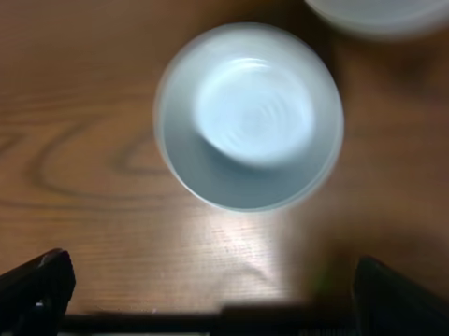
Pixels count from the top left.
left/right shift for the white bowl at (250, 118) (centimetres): 3.2 to the right
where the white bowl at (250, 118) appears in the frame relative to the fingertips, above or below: above
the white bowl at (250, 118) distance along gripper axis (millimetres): 162
